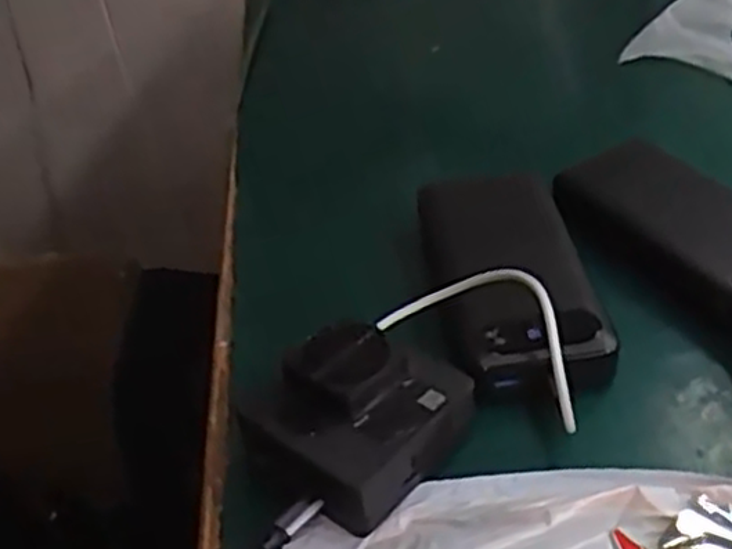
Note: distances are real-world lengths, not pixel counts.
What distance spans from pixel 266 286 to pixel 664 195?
0.423m

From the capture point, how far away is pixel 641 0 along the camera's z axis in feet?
2.765

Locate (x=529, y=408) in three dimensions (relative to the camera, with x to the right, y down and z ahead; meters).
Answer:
(0.076, 0.062, 0.414)

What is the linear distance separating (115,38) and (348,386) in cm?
68.6

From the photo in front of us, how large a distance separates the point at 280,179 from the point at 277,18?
12.9 cm

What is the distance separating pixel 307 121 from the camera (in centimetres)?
80.2

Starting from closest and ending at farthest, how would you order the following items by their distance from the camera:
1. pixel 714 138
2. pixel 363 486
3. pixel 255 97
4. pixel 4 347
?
pixel 363 486 → pixel 714 138 → pixel 255 97 → pixel 4 347

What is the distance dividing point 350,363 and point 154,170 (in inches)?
32.63

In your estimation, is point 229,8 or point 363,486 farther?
point 229,8

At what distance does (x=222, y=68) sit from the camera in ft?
3.293

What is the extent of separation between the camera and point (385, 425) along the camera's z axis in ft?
1.214

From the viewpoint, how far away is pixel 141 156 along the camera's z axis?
113.0 cm

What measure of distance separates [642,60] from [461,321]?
0.347 metres

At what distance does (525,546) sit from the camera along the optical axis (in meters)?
0.338

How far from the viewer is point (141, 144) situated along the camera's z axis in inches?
43.86

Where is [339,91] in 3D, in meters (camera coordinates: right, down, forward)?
(-0.020, -0.152, 0.807)

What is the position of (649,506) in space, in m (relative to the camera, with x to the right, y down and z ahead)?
(0.115, 0.094, 0.352)

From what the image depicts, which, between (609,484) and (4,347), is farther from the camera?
(4,347)

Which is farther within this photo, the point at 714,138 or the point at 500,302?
the point at 714,138

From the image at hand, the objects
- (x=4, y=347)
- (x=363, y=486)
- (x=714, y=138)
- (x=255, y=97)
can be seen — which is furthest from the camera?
(x=4, y=347)

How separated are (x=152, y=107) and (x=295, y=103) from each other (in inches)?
12.73

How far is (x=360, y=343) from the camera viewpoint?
388 millimetres

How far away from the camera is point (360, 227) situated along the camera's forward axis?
86.6 cm
